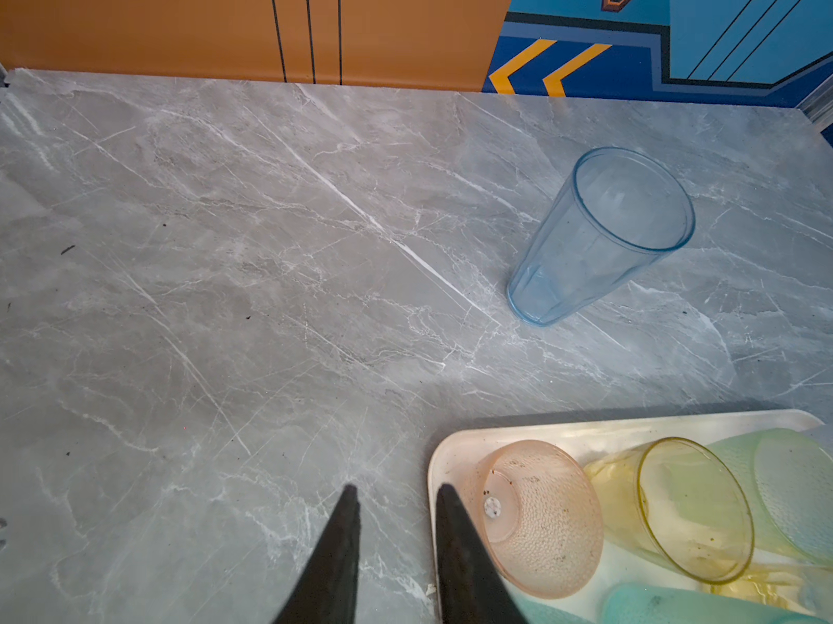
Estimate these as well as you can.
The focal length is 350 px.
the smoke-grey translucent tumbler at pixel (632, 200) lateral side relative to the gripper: right
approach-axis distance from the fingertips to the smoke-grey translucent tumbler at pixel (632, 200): 8.0 in
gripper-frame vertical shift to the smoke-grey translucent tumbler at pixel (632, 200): up by 1.4 in
